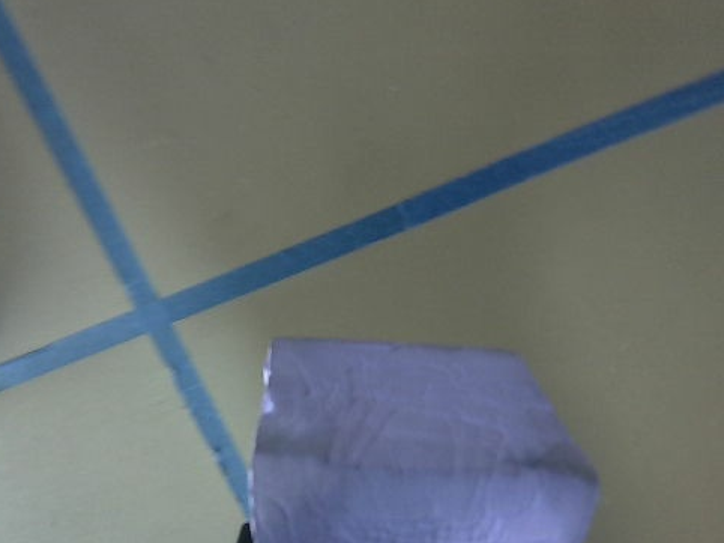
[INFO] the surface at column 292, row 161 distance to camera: 0.23 metres
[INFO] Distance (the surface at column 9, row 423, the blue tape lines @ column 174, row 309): 0.08 metres
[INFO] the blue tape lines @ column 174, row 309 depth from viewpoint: 0.25 metres
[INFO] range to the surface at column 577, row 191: 0.24 metres
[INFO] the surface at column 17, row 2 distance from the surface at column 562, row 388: 0.23 metres
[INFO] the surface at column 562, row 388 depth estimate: 0.26 metres
